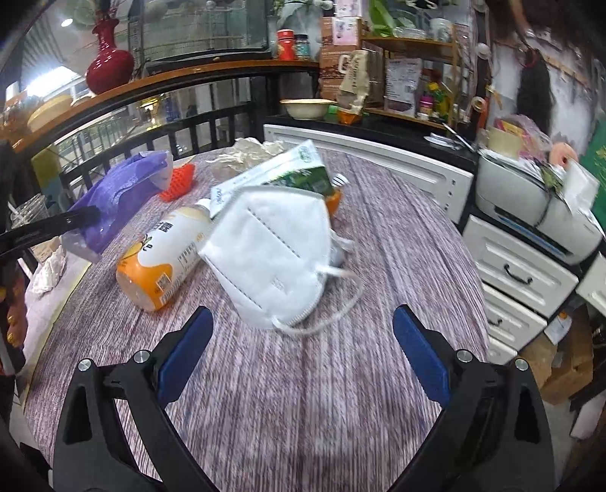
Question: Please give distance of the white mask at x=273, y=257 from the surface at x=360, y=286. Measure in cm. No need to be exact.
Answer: 9

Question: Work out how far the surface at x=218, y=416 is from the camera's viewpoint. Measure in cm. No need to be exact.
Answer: 12

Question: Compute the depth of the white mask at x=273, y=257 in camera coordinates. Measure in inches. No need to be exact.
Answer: 7

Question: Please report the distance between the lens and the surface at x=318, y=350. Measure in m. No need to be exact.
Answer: 0.17

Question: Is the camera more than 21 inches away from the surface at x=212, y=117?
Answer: yes

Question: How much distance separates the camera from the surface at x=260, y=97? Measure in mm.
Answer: 1244

